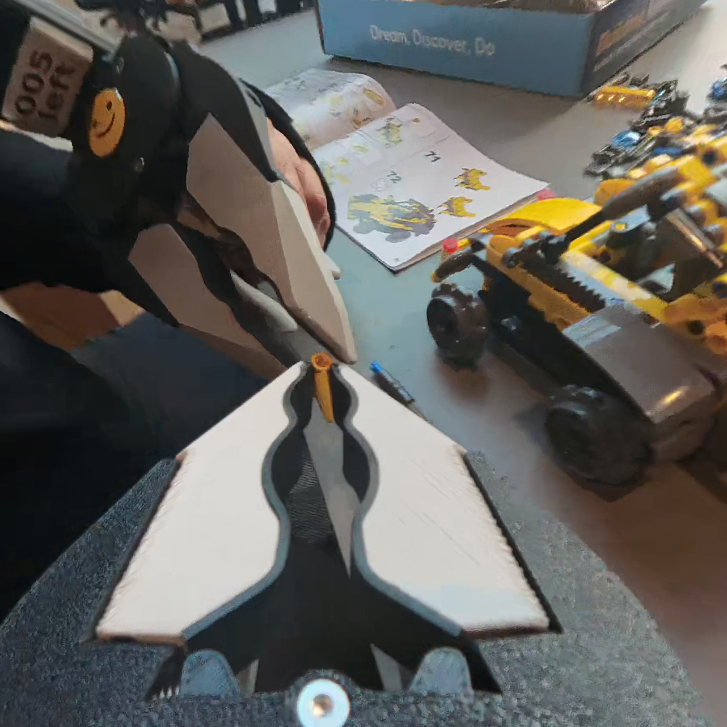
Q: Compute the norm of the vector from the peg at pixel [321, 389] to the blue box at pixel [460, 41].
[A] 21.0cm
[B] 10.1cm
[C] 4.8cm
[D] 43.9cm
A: D
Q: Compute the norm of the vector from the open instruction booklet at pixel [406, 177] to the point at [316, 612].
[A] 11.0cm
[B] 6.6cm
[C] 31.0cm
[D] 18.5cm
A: C
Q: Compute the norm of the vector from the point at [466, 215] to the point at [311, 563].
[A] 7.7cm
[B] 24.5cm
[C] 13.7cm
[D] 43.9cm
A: B
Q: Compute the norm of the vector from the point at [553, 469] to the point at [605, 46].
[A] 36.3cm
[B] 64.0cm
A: A
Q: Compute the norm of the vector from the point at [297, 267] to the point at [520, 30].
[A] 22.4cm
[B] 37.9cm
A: B
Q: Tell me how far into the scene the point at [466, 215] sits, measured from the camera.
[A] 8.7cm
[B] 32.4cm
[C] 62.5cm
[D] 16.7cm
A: B
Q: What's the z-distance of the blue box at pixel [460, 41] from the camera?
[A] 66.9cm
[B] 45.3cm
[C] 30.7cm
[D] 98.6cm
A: B
